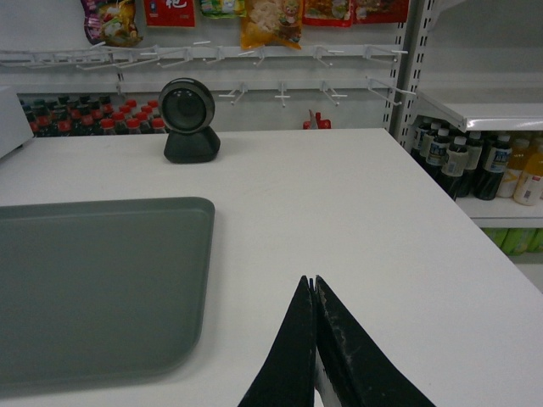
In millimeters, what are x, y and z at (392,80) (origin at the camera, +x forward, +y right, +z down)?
(1122, 380, -430)

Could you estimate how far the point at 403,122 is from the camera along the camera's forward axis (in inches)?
47.31

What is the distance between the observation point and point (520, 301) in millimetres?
326

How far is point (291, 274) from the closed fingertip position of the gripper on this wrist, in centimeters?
26.0

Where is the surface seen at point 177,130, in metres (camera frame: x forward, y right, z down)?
(0.575, -0.169, -0.136)

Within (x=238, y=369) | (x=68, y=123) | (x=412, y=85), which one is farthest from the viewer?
(x=412, y=85)

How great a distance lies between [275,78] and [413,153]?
1.800 feet

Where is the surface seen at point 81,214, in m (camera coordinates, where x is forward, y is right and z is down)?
(0.447, -0.260, 0.005)

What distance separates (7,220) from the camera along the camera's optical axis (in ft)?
1.442

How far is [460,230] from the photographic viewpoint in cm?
42.8

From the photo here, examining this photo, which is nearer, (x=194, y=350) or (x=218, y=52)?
(x=194, y=350)

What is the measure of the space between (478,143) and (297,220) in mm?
841

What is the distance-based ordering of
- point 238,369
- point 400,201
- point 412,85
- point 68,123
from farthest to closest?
point 412,85 → point 68,123 → point 400,201 → point 238,369

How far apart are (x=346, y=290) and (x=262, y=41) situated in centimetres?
89.7

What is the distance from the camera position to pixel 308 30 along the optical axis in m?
1.016

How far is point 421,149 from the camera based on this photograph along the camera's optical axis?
113.7cm

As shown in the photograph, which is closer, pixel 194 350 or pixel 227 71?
pixel 194 350

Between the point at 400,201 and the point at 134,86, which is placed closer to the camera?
the point at 400,201

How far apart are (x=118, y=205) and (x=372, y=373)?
448 millimetres

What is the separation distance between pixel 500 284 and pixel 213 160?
46.3cm

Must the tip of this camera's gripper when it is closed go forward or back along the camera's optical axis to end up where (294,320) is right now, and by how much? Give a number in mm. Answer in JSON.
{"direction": "back", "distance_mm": 21}

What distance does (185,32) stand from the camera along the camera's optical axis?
3.326 feet

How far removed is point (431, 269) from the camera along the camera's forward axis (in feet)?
1.199

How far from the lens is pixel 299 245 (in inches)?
15.73

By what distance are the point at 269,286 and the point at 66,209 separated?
0.300 metres

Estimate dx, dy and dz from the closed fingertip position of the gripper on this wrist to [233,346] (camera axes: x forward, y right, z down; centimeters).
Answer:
(18.1, -4.6, 9.0)

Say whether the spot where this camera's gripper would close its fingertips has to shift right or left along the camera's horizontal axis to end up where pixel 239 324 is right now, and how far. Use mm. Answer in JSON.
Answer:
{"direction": "left", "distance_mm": 43}
